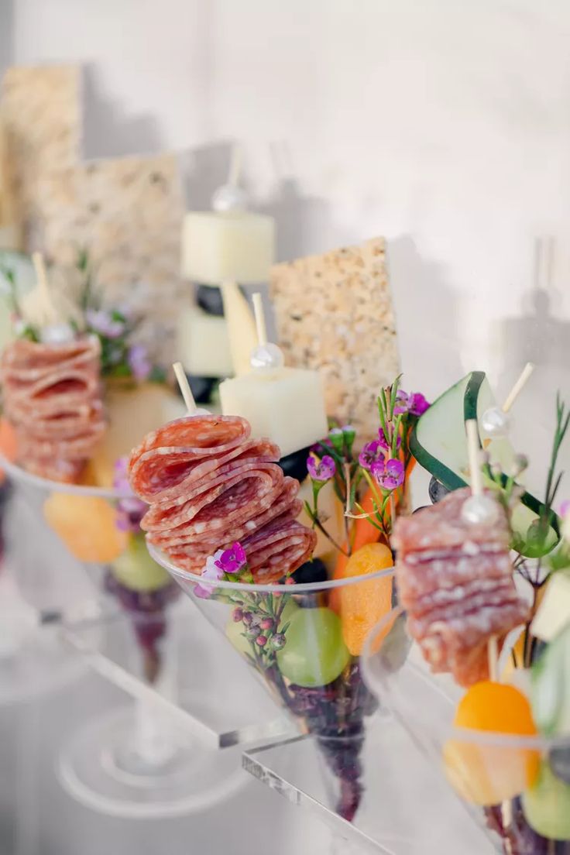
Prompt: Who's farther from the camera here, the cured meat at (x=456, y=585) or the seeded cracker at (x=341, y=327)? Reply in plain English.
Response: Comparing the cured meat at (x=456, y=585) with the seeded cracker at (x=341, y=327), the object at greater depth is the seeded cracker.

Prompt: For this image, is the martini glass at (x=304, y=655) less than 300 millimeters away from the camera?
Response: nope

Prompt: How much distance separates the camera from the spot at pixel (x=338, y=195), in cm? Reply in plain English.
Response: The spot at pixel (x=338, y=195) has a depth from the camera of 60.5 centimeters.

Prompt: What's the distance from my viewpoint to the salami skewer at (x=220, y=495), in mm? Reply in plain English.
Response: The camera sees the salami skewer at (x=220, y=495) at a depth of 486 millimeters.

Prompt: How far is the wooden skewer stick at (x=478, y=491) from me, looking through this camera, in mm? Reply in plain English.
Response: In this image, the depth of the wooden skewer stick at (x=478, y=491) is roughly 434 millimeters.

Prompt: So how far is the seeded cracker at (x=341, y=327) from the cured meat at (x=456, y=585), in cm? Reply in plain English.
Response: The direct distance between the seeded cracker at (x=341, y=327) and the cured meat at (x=456, y=585) works out to 16.3 centimeters.

